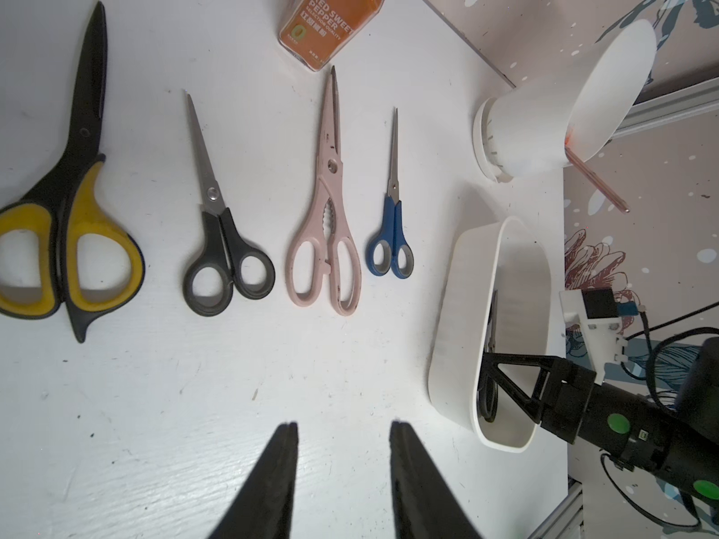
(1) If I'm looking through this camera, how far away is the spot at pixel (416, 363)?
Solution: ~34.5 cm.
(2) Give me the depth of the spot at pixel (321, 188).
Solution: ~25.9 cm.
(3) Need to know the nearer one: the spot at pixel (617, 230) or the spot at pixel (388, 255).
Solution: The spot at pixel (388, 255).
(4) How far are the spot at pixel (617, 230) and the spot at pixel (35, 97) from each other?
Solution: ~88.8 cm.
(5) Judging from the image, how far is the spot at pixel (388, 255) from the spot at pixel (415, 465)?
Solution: ~24.4 cm.
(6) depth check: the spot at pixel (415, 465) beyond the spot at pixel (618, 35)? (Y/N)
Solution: N.
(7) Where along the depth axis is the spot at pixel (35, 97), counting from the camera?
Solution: ~15.1 cm.
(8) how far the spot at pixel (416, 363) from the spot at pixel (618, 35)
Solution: ~38.2 cm.
